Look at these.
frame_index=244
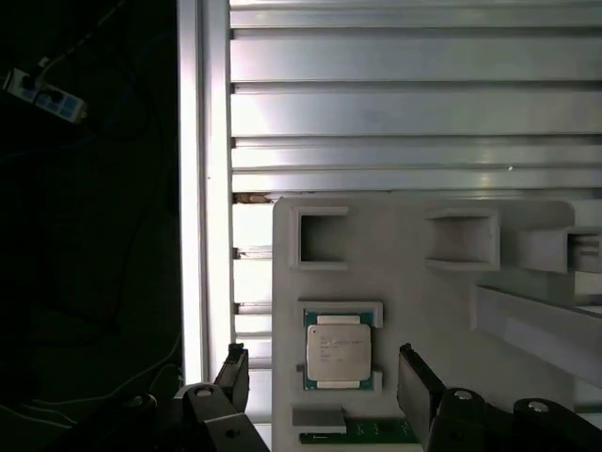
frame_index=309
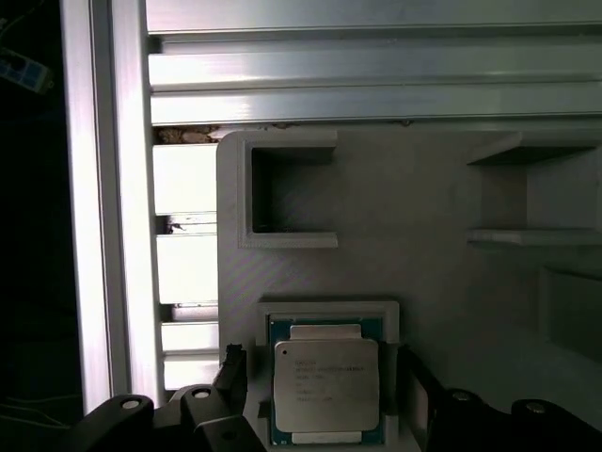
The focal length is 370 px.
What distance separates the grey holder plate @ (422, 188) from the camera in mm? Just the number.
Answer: 160
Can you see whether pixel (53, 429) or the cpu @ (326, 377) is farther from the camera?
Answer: pixel (53, 429)
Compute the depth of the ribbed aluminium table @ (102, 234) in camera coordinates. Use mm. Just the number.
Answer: 166
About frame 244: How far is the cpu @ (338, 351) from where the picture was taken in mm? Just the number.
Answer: 247
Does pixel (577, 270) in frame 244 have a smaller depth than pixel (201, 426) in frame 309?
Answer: No.
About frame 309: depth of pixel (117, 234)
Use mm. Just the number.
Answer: 167
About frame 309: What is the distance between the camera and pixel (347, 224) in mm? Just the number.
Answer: 161
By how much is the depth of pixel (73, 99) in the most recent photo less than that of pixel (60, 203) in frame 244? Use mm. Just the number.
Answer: 910
